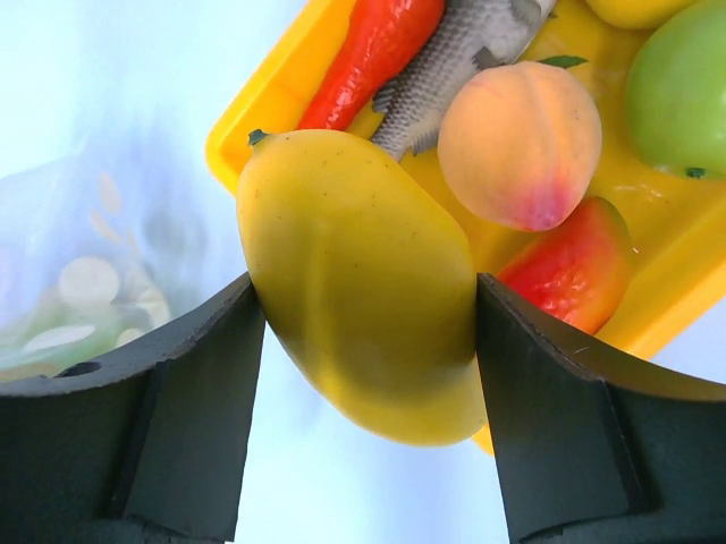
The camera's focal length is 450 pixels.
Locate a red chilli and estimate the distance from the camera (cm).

(374, 51), 23.9 cm

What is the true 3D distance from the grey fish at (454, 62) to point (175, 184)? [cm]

About 24.5 cm

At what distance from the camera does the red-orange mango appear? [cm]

About 22.0 cm

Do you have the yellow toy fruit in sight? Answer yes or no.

Yes

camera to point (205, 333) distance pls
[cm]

About 9.4 cm

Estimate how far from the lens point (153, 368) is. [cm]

About 7.3 cm

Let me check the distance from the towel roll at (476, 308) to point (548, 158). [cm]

No towel roll in view

